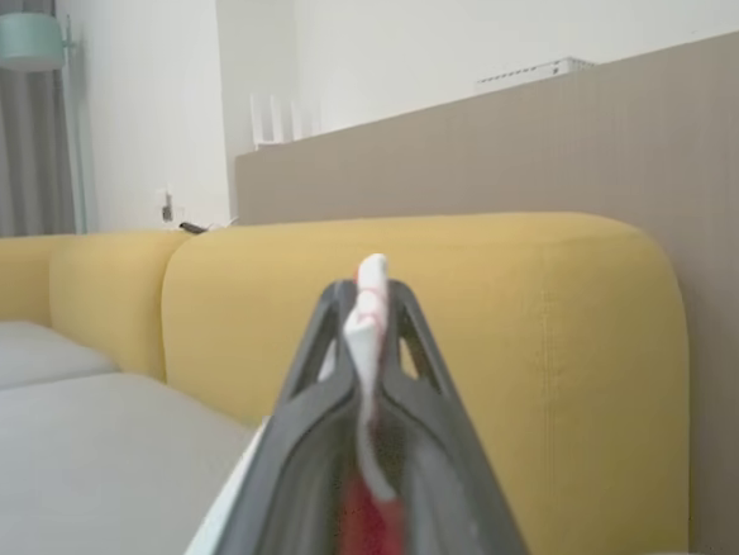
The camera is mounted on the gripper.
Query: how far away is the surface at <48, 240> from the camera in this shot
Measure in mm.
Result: 2514 mm.
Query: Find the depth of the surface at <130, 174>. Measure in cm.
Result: 244.3 cm.
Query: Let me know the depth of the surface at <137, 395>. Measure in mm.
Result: 1227 mm.
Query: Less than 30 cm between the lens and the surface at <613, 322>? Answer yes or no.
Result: No.
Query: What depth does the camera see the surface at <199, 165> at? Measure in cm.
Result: 193.2 cm.
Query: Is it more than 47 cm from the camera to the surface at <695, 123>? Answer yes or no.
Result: Yes.
